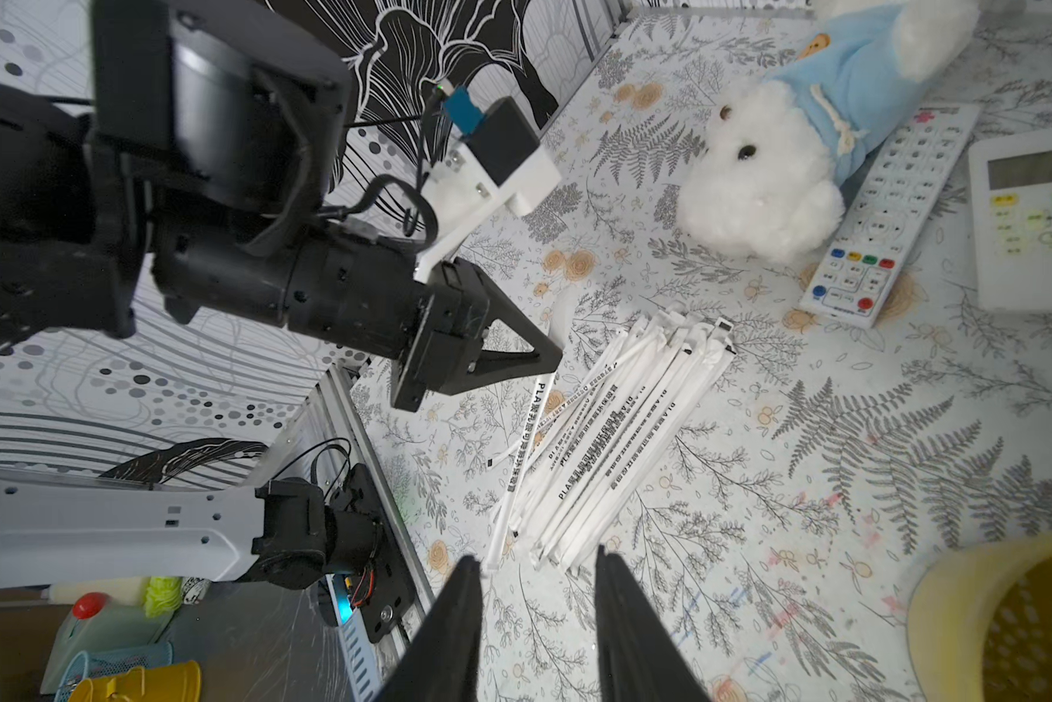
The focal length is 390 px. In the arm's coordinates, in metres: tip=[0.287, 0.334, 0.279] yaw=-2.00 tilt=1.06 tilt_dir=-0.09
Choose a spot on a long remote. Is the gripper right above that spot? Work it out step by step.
Long remote: at (881, 227)
Going straight down, the gripper lands at: (716, 583)
Gap right in the picture ≈ 0.168 m
Gap up in the picture ≈ 0.224 m
Picture right, in the arm's axes = (cos(yaw), sin(yaw)) = (cos(-2.00), sin(-2.00)) = (-0.416, -0.909)
Picture up, in the arm's axes = (-sin(yaw), cos(yaw)) = (0.909, -0.416)
Move = gap right × picture right + gap up × picture up = 0.168 × (-0.416, -0.909) + 0.224 × (0.909, -0.416) = (0.134, -0.246) m
Target = tip + move = (0.287, 0.334) + (0.134, -0.246) = (0.421, 0.088) m
Length of the move = √(0.134² + (-0.246)²) = 0.280 m
Lined up (within 0.02 m)? 0.280 ≥ 0.02, so no
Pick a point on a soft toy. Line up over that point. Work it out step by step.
Soft toy: at (795, 127)
Going straight down, the gripper lands at: (716, 583)
Gap right in the picture ≈ 0.124 m
Gap up in the picture ≈ 0.272 m
Picture right, in the arm's axes = (cos(yaw), sin(yaw)) = (cos(-2.00), sin(-2.00)) = (-0.416, -0.909)
Picture up, in the arm's axes = (-sin(yaw), cos(yaw)) = (0.909, -0.416)
Move = gap right × picture right + gap up × picture up = 0.124 × (-0.416, -0.909) + 0.272 × (0.909, -0.416) = (0.196, -0.226) m
Target = tip + move = (0.287, 0.334) + (0.196, -0.226) = (0.483, 0.108) m
Length of the move = √(0.196² + (-0.226)²) = 0.299 m
Already lined up (within 0.02 m)? 0.299 ≥ 0.02, so no
